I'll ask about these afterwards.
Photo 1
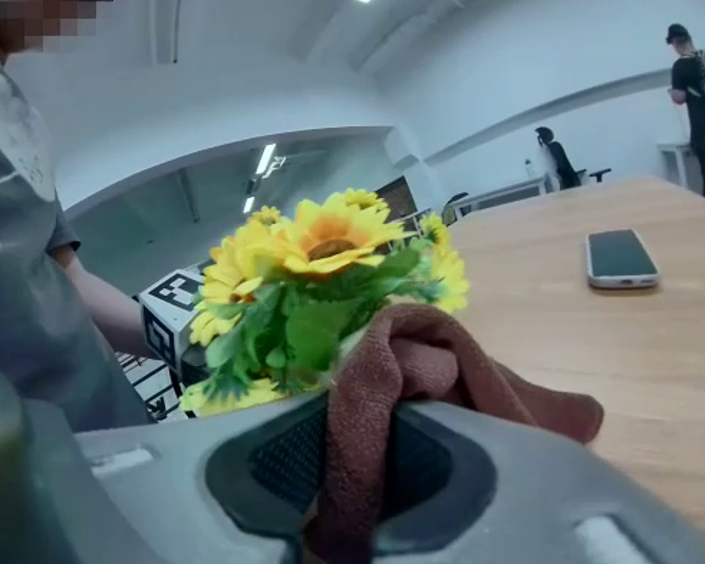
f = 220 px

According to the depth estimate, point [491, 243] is 43 cm from the camera.
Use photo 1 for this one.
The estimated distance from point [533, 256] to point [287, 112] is 262 cm.
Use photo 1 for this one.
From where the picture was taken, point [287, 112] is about 193 cm away.
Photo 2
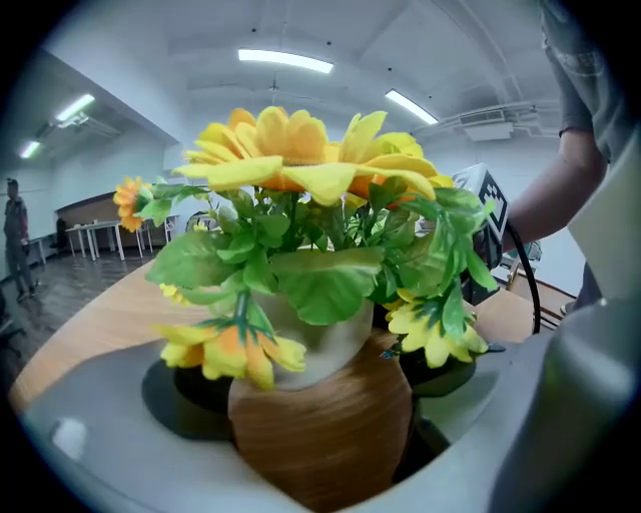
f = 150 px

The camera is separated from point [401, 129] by 278 cm.
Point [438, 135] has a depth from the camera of 274 cm.
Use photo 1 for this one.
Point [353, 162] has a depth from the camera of 399 cm.
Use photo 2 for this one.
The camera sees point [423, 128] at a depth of 252 cm.
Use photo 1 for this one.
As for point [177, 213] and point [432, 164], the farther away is point [177, 213].
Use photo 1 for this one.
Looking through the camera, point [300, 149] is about 398 cm away.
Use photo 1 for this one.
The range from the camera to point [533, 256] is 28 cm.
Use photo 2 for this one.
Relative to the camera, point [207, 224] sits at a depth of 251 cm.
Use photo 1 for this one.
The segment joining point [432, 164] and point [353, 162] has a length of 168 cm.
